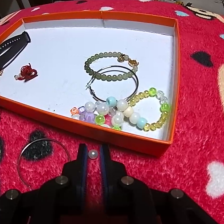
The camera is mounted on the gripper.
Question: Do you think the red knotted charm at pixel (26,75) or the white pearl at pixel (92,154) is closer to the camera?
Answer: Between the red knotted charm at pixel (26,75) and the white pearl at pixel (92,154), the lens is nearest to the white pearl.

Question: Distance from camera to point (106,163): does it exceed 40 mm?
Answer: yes

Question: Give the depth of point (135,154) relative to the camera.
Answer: The camera sees point (135,154) at a depth of 12.6 cm.

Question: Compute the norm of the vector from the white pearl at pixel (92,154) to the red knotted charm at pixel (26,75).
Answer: distance from the white pearl at pixel (92,154) to the red knotted charm at pixel (26,75) is roughly 13.2 cm

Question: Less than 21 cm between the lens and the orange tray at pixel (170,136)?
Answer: yes

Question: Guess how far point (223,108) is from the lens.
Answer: The distance between the lens and point (223,108) is 14.2 cm.

